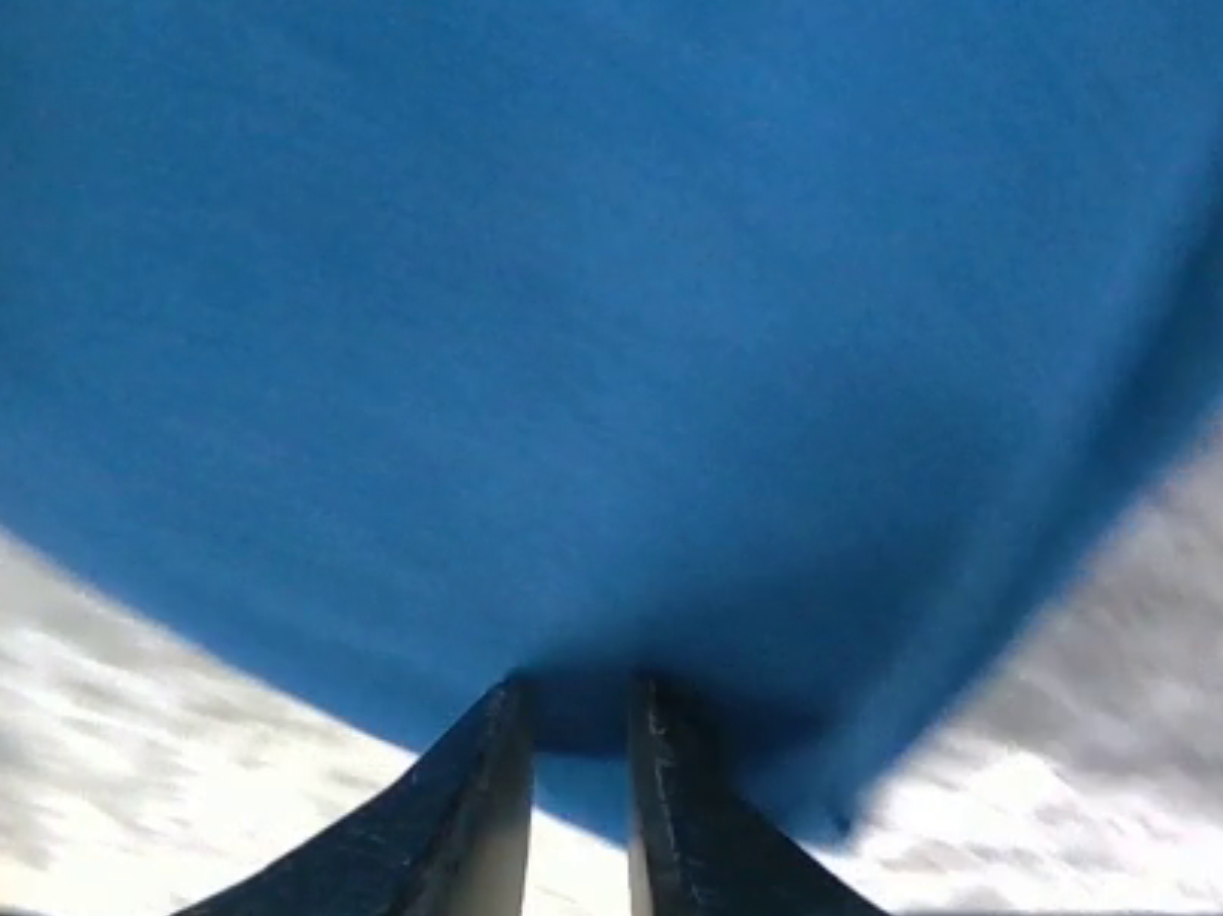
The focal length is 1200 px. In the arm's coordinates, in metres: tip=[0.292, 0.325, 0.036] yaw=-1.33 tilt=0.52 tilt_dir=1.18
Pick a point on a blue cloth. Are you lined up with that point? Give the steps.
Blue cloth: pixel (450, 265)
Where the gripper would land: (618, 658)
Gap right in the picture ~ -0.020 m
Gap up in the picture ~ 0.051 m
Picture right, in the arm's axes = (cos(yaw), sin(yaw)) = (cos(-1.33), sin(-1.33)) = (0.238, -0.971)
Picture up, in the arm's axes = (-sin(yaw), cos(yaw)) = (0.971, 0.238)
Move = gap right * picture right + gap up * picture up = -0.020 * (0.238, -0.971) + 0.051 * (0.971, 0.238) = (0.045, 0.032) m
Target = tip + move = (0.292, 0.325) + (0.045, 0.032) = (0.337, 0.357) m
Distance to move = sqrt(0.045**2 + 0.032**2) = 0.055 m
Lined up (within 0.02 m)? 0.055 >= 0.02, so no
